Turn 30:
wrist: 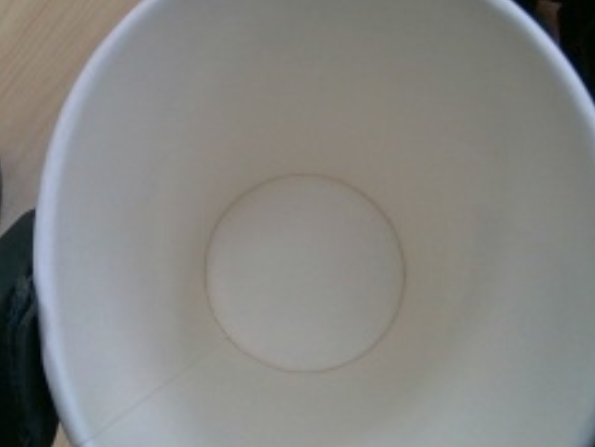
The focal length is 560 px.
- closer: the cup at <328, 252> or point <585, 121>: Point <585, 121>.
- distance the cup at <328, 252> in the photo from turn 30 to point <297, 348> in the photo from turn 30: 21mm.
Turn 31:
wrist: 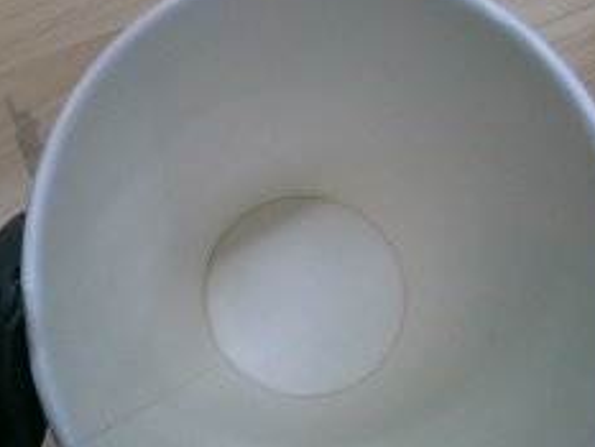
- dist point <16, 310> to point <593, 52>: 198mm.
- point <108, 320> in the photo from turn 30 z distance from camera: 77mm.
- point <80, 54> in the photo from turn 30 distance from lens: 311mm.
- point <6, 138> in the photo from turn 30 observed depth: 258mm.
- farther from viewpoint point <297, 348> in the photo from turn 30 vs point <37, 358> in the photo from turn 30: Point <297, 348> in the photo from turn 30.
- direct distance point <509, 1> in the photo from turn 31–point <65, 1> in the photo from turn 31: 149mm.
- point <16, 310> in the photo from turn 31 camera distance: 69mm.
